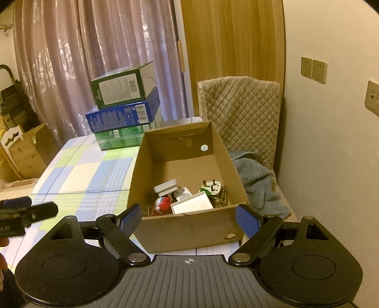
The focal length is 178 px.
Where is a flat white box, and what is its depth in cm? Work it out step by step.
Location: (192, 205)
Edges: (171, 206), (209, 200)
Apparent span = sqrt((209 - 171)^2 + (206 - 200)^2) = 38 px
Actual span: about 9.0 cm
Depth = focal length * actual span / apparent span = 178 * 9.0 / 38 = 42.2 cm
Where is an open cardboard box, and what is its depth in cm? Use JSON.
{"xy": [180, 230], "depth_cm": 29.8}
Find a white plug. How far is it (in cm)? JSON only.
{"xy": [213, 187], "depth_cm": 45.8}
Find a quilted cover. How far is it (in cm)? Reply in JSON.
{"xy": [239, 107], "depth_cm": 79.1}
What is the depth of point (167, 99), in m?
1.668
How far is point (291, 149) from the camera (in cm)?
86.3
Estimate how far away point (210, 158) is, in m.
0.594
